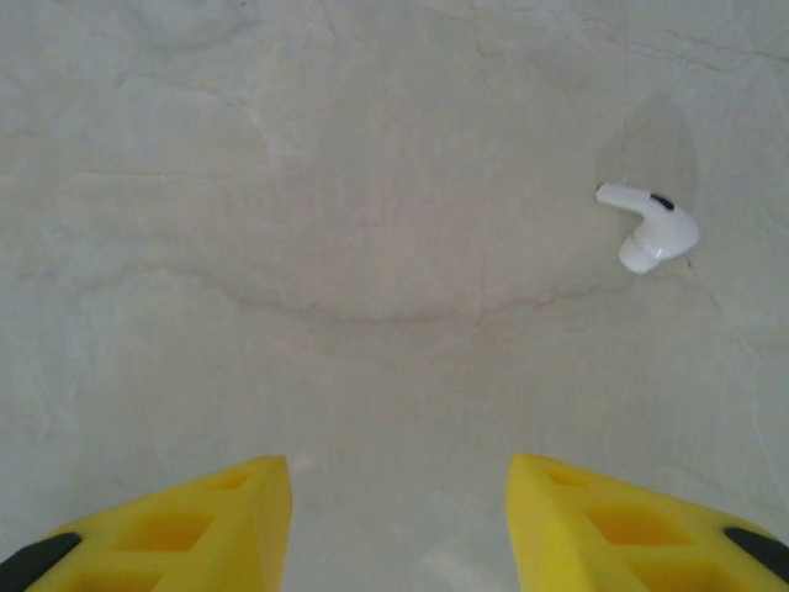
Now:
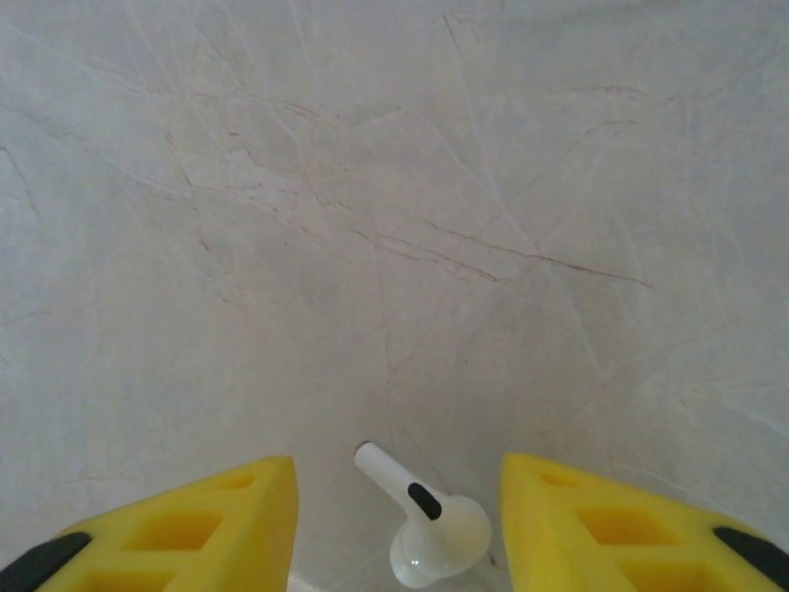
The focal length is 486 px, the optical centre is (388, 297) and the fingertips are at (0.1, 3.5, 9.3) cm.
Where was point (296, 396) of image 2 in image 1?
[549, 157]
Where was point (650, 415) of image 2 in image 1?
out of view
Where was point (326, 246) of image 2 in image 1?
[583, 50]
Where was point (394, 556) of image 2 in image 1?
[623, 255]
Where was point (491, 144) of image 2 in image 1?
out of view
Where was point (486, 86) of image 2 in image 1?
out of view
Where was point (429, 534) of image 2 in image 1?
[661, 226]
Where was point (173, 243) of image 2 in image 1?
[454, 52]
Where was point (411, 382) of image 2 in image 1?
[642, 143]
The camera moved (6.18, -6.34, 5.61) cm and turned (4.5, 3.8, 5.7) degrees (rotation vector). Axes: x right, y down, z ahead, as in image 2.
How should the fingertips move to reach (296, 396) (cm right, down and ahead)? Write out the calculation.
Match in image 1: (549, 157)
Lens distortion: small
With the camera's turn undone = (549, 157) rotated by (-4.5, -3.8, -5.7) degrees = (499, 187)
Parallax in y = 187 - 396 = -209 px
Pixels from centre = 187 - 297 = -110 px
Depth = (focal length * move down - pixels from centre * move ahead) / parallax = (486 * (-6.34) - (-110) * 5.61) / (-209) = (-3081.24 - (-617.1)) / (-209) = -2464.14 / (-209) = 11.8 cm
Right of the camera = (x - centre x) * depth / focal length = (296 - 388) * 11.8 / 486 = -2.2 cm
Down from the camera = (y - centre y) * depth / focal length = (396 - 297) * 11.8 / 486 = 2.4 cm
From the fingertips = (right, down, depth) - fingertips = (-2.2, 2.4, 11.8) - (0.1, 3.5, 9.3) = (-2.3, -1.1, 2.5) cm
Between the fingers? no
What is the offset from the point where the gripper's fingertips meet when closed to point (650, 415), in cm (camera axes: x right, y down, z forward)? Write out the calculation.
Match in image 1: out of view, so can't triangulate
Depth ≈ 9.4 cm
Right of the camera = (x - centre x) * depth / focal length = (650 - 388) * 9.4 / 486 = 5.1 cm
Down from the camera = (y - centre y) * depth / focal length = (415 - 297) * 9.4 / 486 = 2.3 cm
From the fingertips = (right, down, depth) - fingertips = (5.1, 2.3, 9.4) - (0.1, 3.5, 9.3) = (5.0, -1.2, 0.1) cm
Between the fingers? maybe
